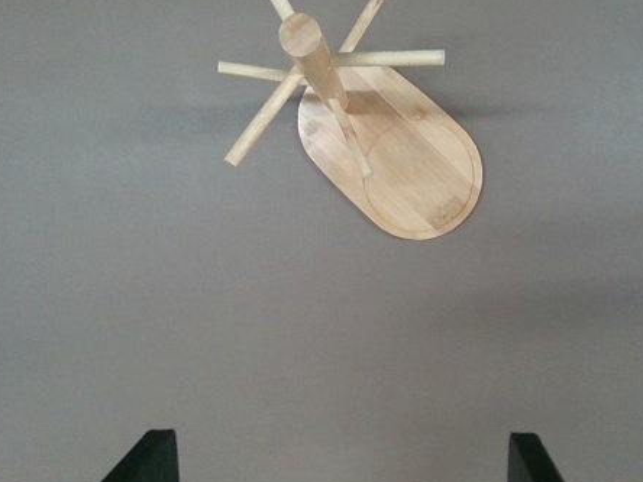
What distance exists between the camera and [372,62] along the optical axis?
16.01 inches

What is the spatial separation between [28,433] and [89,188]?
29.8cm

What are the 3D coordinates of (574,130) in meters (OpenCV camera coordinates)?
(0.274, -0.120, 0.586)

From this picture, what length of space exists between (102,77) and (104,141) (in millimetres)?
67

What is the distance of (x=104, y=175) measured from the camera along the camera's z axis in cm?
64.1

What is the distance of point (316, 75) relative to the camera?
382mm

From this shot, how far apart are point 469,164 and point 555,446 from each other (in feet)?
1.129

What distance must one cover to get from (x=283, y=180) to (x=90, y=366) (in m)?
0.310

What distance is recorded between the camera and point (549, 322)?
610mm

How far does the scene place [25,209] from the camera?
2.144ft

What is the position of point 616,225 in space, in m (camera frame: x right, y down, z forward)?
(0.327, -0.018, 0.592)

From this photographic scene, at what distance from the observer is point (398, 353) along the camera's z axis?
631 millimetres

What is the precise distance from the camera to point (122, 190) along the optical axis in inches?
25.24

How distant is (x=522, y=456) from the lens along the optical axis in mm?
131

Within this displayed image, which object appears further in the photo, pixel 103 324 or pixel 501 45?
pixel 103 324

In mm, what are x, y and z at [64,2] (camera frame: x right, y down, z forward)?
(-269, -252, 625)

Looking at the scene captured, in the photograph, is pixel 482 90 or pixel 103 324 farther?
pixel 103 324

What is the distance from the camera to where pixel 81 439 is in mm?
679

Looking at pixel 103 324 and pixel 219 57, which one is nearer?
pixel 219 57

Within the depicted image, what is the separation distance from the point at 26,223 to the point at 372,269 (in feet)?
1.271

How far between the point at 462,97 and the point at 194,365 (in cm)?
42.3
